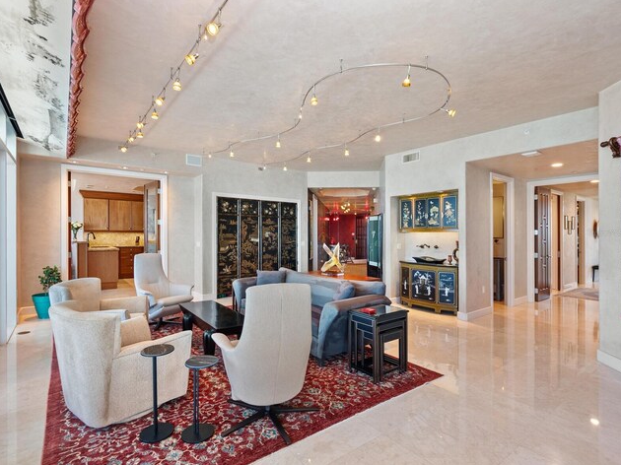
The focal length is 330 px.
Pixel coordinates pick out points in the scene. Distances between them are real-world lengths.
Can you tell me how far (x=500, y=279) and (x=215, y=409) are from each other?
660 cm

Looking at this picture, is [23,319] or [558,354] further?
[23,319]

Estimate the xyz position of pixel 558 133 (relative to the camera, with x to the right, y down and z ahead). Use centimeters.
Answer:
(339, -135, 456)

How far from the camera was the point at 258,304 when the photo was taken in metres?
2.23

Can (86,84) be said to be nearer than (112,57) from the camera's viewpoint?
No

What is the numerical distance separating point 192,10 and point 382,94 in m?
2.23

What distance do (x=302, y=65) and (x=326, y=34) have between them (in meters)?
0.55

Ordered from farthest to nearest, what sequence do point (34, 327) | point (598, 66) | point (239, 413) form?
point (34, 327) → point (598, 66) → point (239, 413)

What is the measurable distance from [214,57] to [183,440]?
3.18 m

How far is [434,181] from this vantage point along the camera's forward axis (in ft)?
19.9

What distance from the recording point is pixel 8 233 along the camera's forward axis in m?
4.60

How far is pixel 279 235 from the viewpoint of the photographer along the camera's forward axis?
26.7 feet

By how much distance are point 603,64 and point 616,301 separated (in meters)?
2.45

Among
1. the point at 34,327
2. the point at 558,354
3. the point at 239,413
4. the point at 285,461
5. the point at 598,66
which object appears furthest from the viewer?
the point at 34,327

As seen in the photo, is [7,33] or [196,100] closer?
[7,33]

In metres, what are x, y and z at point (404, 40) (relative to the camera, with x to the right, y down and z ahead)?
(0.80, -1.63, 2.83)

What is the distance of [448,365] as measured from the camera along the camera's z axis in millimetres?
3679

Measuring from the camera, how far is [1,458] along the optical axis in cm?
213

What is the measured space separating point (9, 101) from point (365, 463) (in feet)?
15.5

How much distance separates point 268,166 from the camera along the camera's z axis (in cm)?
785

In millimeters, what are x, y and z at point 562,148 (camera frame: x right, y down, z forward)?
(3552, -1189, 4704)

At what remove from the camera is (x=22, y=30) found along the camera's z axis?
218 cm

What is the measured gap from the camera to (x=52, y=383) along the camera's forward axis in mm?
3194
